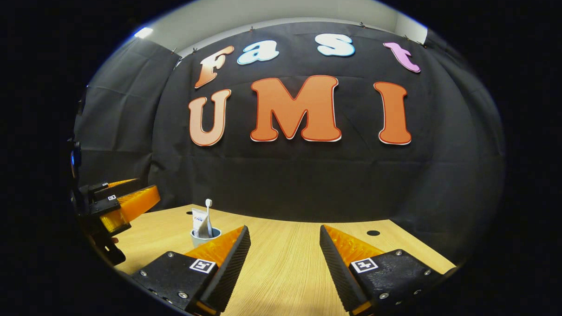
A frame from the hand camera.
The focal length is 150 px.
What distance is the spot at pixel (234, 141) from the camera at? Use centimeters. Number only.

68.3

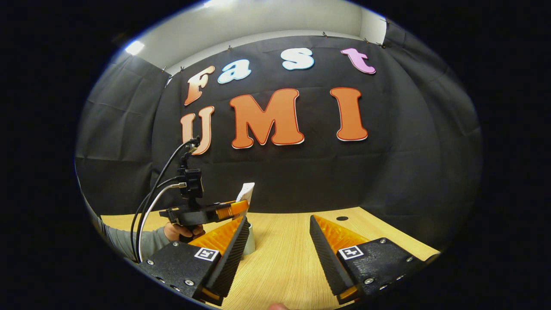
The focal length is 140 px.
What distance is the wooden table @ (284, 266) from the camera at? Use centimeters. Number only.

27.4

